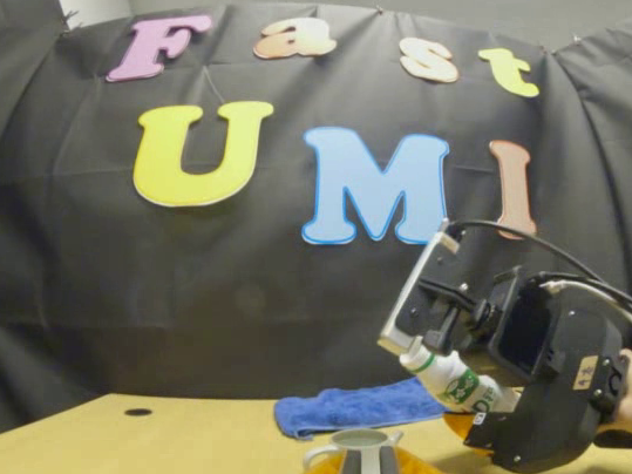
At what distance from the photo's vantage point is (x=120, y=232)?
0.803 meters

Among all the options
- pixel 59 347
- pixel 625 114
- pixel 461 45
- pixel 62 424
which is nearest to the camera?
pixel 62 424

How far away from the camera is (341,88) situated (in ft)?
3.203

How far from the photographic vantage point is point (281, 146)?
34.97 inches

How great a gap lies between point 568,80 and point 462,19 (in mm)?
488

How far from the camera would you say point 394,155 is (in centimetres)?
90.4

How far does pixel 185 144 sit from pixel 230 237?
298 millimetres

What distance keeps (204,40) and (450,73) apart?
2.547ft

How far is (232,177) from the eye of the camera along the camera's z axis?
0.853 metres

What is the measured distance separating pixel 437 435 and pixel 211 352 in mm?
515

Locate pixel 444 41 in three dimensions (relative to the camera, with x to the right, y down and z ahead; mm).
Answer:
(401, -783, 1086)

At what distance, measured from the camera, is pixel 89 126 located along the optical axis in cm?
85.5

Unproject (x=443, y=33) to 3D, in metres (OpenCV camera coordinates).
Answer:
(0.405, -0.837, 1.100)

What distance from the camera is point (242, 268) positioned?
2.657 feet

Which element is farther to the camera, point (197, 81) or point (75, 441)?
point (197, 81)

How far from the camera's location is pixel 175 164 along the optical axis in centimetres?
84.9

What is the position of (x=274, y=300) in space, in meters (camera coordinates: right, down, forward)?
(-0.090, 0.153, 0.801)

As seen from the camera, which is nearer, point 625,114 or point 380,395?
point 380,395

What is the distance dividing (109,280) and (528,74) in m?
1.466

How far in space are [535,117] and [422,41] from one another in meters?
0.464

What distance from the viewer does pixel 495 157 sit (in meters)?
0.946

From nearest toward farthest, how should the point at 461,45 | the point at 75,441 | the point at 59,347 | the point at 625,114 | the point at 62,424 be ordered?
the point at 75,441 → the point at 62,424 → the point at 59,347 → the point at 625,114 → the point at 461,45
